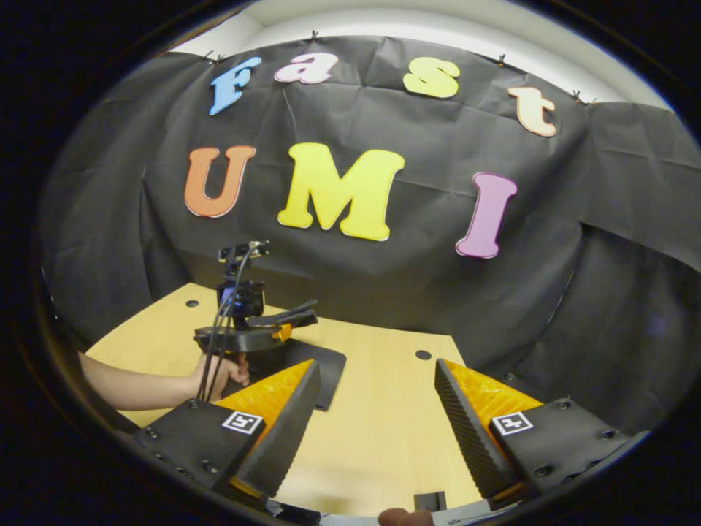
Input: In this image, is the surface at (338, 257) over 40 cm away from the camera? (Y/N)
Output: Y
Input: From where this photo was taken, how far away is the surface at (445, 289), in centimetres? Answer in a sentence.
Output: The camera is separated from the surface at (445, 289) by 71.7 cm.
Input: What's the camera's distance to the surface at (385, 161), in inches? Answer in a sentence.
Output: Seen from the camera, the surface at (385, 161) lies at a depth of 25.2 in.
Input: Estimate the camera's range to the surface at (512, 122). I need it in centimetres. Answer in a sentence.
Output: The estimated depth of the surface at (512, 122) from the camera is 52.8 cm.
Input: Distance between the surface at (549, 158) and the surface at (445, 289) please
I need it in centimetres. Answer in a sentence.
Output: The direct distance between the surface at (549, 158) and the surface at (445, 289) works out to 67.3 cm.
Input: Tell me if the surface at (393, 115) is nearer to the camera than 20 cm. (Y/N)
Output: N
